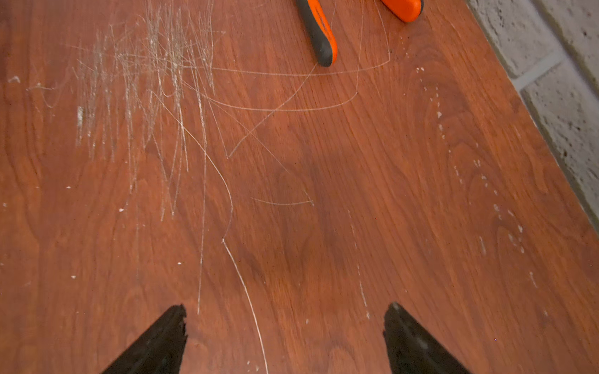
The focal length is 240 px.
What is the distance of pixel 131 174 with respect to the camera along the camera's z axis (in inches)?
6.54

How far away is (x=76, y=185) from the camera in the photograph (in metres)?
0.161

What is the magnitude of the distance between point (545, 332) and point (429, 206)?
0.333ft

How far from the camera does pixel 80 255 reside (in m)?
0.151

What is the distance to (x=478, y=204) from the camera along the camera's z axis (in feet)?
0.611

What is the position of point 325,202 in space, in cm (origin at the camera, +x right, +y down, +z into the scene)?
(1.8, 1.0, 17.4)

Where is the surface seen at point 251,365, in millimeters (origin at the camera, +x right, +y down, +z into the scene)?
(-29, 100, 144)

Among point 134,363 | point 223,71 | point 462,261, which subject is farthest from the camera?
point 223,71

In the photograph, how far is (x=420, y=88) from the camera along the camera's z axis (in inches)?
8.26

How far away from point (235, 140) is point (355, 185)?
95mm

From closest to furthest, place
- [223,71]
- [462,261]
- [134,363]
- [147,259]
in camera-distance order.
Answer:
[134,363] → [147,259] → [462,261] → [223,71]

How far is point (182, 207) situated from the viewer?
0.163m

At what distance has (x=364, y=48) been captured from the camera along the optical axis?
0.214 metres

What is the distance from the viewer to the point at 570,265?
0.181 metres

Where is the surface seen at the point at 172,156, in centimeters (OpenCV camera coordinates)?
(-9.4, -2.1, 17.2)

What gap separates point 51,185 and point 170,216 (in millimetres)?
89

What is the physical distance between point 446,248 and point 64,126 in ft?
0.965

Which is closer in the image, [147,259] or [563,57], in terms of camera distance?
[147,259]

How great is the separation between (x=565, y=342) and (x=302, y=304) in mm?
174

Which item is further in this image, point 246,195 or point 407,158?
point 407,158

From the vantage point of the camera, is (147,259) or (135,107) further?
(135,107)

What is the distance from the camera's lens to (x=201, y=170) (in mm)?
171

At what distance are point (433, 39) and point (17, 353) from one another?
1.233 feet
